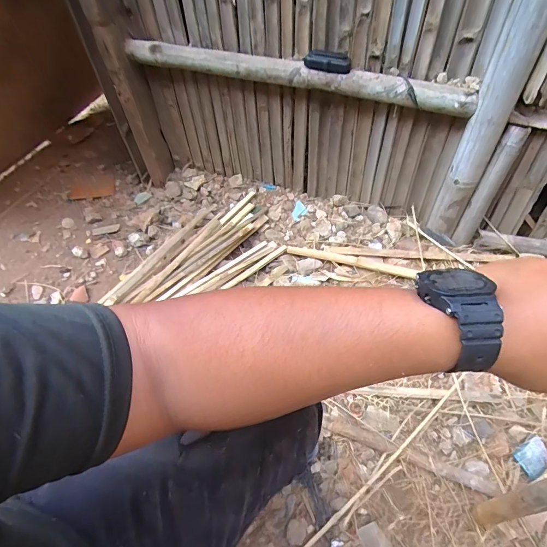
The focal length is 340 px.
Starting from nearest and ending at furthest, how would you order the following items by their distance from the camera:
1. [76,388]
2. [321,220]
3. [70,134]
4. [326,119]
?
[76,388]
[326,119]
[321,220]
[70,134]

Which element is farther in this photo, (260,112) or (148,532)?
(260,112)

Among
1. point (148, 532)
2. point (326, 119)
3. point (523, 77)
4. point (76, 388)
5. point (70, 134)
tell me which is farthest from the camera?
point (70, 134)

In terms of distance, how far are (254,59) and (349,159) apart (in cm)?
37.5

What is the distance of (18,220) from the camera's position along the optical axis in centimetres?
112.2

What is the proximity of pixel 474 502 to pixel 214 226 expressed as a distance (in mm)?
911

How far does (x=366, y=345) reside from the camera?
0.20 m

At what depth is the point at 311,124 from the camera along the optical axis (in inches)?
37.47

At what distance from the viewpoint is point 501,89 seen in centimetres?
68.4

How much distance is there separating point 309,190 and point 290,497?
861 millimetres

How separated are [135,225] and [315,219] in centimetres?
58.7

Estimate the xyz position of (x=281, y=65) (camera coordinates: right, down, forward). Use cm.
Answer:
(2.1, -50.8, 81.9)

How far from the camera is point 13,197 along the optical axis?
118.7 cm

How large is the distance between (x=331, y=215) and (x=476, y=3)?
0.58 metres

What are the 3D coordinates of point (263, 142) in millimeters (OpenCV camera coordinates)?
(-32, -408, 1048)

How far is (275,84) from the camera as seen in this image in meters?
0.87

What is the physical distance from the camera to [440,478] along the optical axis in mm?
669

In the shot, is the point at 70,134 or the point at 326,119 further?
the point at 70,134

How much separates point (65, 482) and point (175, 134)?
3.477 feet

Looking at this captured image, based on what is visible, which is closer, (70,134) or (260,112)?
(260,112)

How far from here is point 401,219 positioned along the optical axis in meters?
1.07

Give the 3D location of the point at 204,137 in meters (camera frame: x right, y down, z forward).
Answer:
(-0.231, -0.458, 1.134)

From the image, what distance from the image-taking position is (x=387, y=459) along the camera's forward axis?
687 mm
